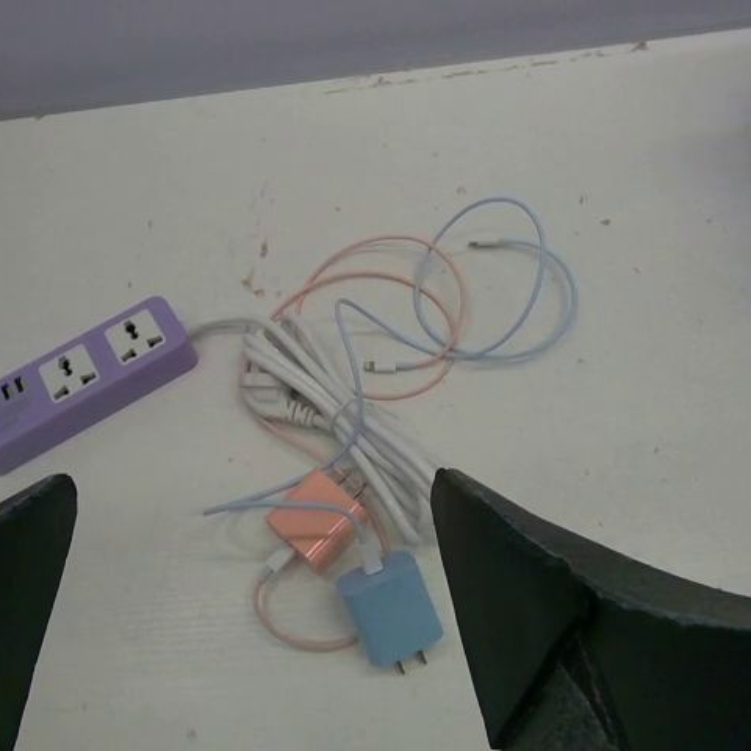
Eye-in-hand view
If the blue charger tows the purple power strip behind it, which way is the pair heading in the image, left or right?
right
In Hebrew reading order, which of the purple power strip or the blue charger would be read last?
the purple power strip
